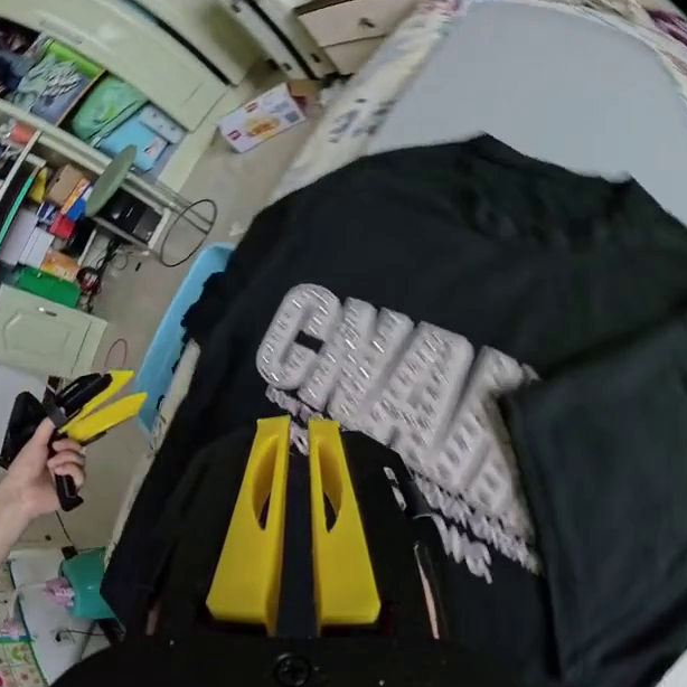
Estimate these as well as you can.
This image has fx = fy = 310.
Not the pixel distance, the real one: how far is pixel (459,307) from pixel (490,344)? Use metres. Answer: 0.053 metres
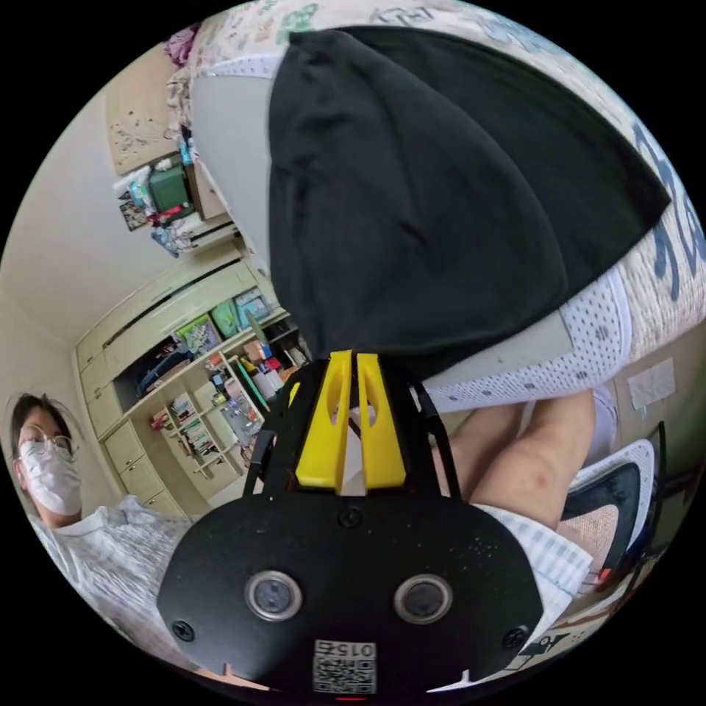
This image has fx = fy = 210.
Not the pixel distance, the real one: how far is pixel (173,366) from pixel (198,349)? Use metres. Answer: 0.370 metres
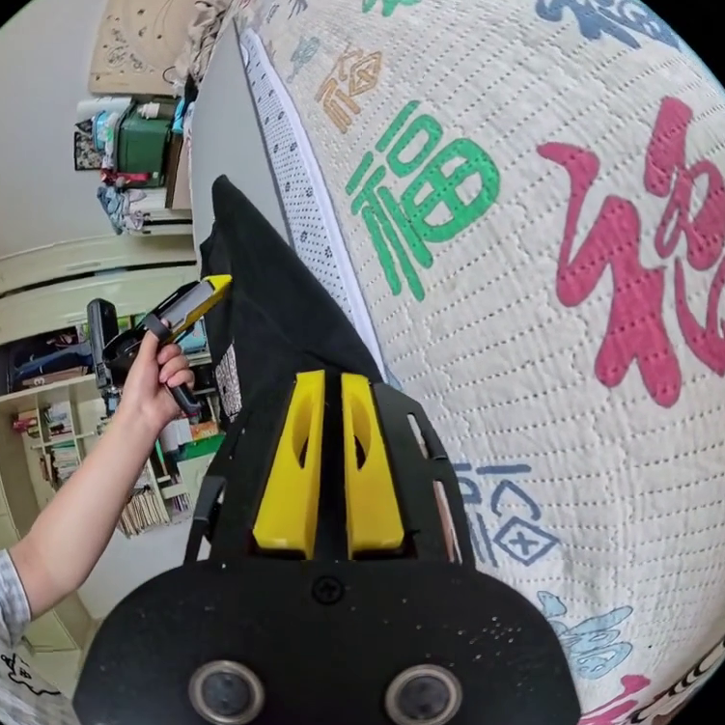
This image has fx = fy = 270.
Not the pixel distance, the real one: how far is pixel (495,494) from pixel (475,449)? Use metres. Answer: 0.033 metres
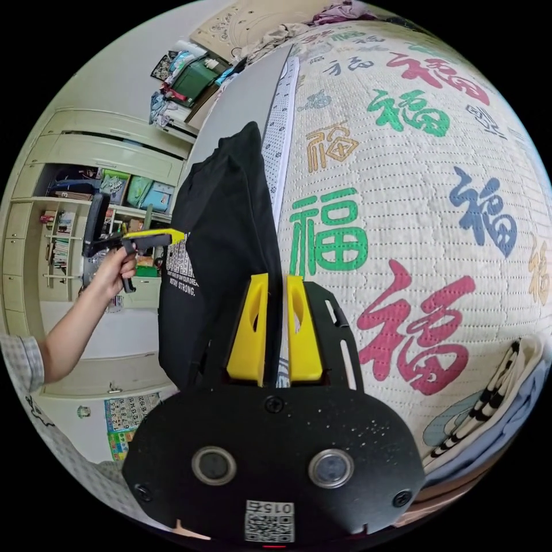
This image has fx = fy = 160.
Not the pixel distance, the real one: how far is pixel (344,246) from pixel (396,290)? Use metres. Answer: 0.077 metres
